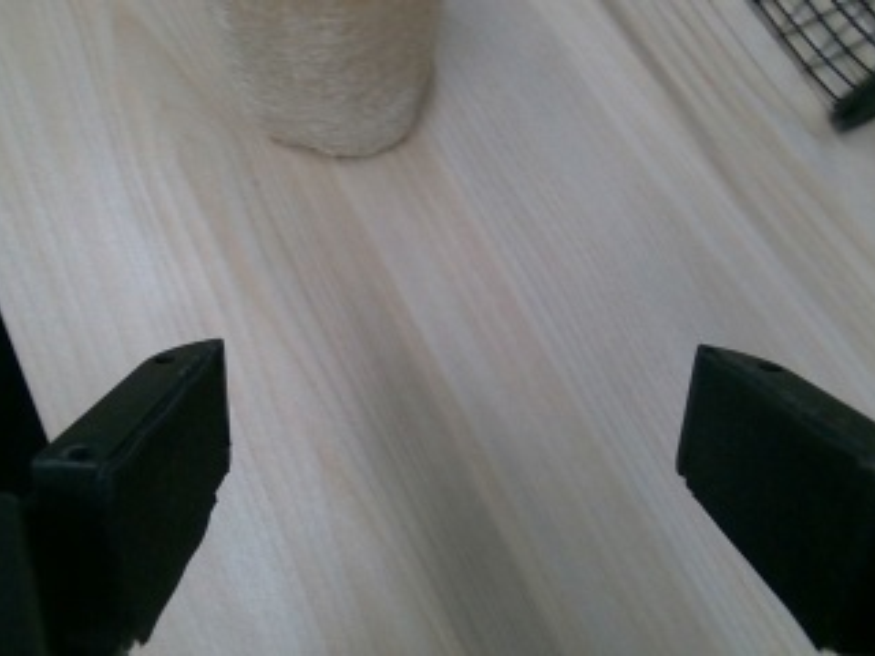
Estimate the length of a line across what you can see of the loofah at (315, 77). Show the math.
Real size ≈ 5.4 cm
Endpoints: (233, 77), (430, 77)
Size in the image = 430 - 233 = 197 px
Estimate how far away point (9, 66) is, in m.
0.193
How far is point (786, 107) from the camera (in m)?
0.174
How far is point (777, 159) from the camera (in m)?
0.172
